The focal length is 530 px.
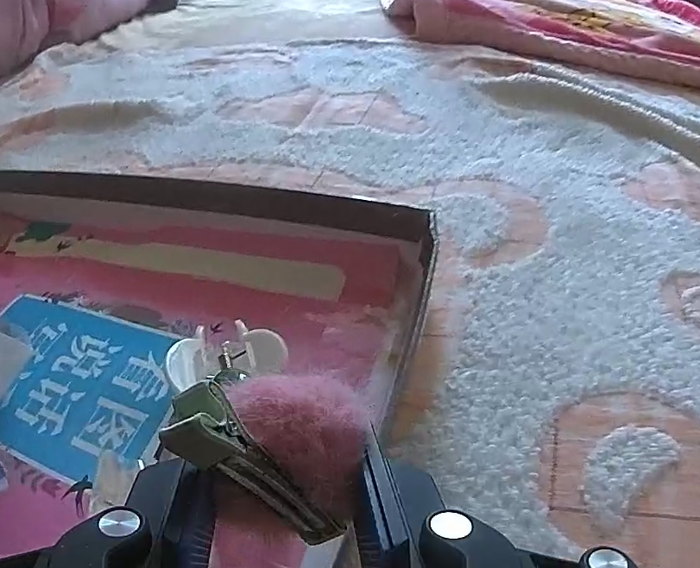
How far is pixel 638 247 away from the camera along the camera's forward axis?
11.02 inches

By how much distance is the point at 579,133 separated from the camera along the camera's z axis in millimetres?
412

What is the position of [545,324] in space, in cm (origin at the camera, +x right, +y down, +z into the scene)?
(9.1, 1.8, 23.3)

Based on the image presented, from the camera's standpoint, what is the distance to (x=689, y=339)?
0.218m

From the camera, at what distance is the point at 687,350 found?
0.213m

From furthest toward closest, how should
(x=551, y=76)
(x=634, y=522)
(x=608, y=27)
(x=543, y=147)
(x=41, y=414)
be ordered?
(x=608, y=27), (x=551, y=76), (x=543, y=147), (x=41, y=414), (x=634, y=522)

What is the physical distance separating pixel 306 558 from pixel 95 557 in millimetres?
98

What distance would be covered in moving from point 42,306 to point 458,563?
0.781ft

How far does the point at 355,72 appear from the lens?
504 millimetres

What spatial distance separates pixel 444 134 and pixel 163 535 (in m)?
0.376

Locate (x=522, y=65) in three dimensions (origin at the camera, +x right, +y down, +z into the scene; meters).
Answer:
(0.189, -0.231, 0.511)

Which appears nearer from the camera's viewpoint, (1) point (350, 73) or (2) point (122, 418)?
(2) point (122, 418)

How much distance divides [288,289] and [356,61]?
37.0 cm

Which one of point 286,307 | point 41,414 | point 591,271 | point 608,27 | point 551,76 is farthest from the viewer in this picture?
point 608,27

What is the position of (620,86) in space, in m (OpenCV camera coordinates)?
(0.312, -0.221, 0.516)

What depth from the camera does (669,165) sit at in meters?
0.358

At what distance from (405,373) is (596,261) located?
0.163 metres

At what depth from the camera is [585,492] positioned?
0.536 ft

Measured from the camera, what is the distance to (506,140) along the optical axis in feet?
1.293

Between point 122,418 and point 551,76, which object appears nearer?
point 122,418

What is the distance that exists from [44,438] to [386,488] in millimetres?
154

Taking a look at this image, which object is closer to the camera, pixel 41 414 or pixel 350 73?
pixel 41 414

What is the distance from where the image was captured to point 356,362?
0.707ft
